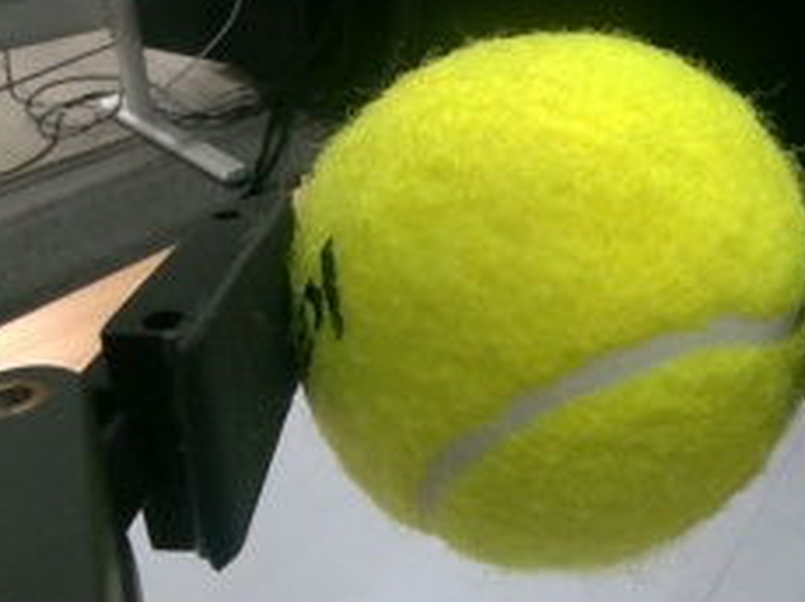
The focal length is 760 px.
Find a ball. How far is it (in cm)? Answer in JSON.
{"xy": [554, 299], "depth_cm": 7.7}
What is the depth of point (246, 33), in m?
1.910
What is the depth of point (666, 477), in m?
0.083
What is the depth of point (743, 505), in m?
0.382
